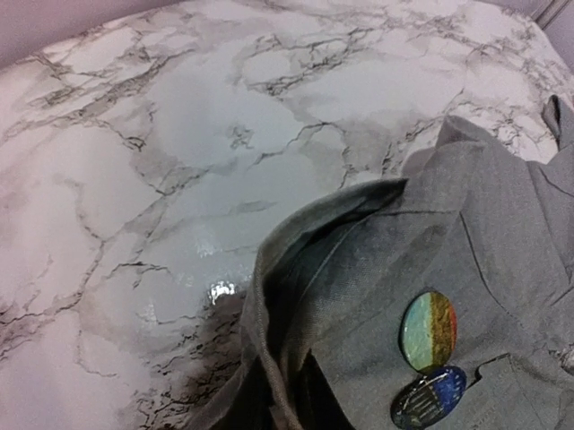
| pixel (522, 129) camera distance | 0.221 meters |
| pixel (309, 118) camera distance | 0.179 meters |
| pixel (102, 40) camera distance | 0.178 meters |
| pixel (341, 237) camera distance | 0.146 meters |
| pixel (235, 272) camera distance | 0.143 meters |
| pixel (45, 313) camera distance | 0.119 meters |
